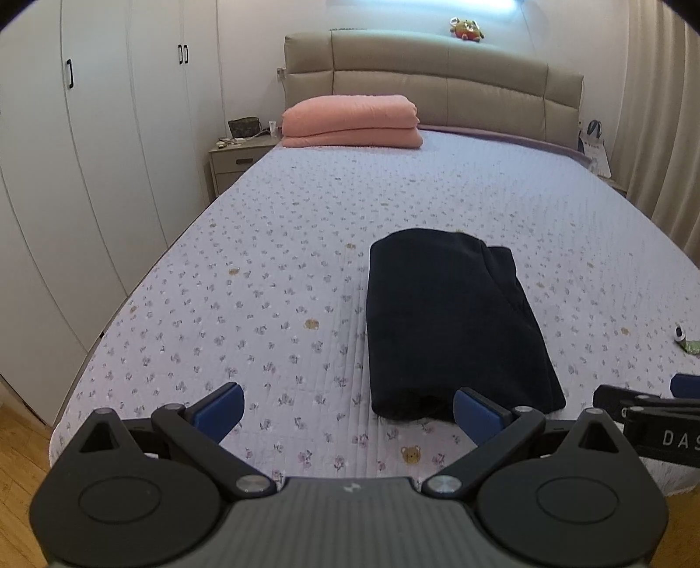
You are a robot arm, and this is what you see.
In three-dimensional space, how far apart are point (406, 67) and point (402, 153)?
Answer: 0.83 meters.
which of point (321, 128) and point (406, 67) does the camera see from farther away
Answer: Point (406, 67).
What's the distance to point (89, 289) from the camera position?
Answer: 1.01 meters.
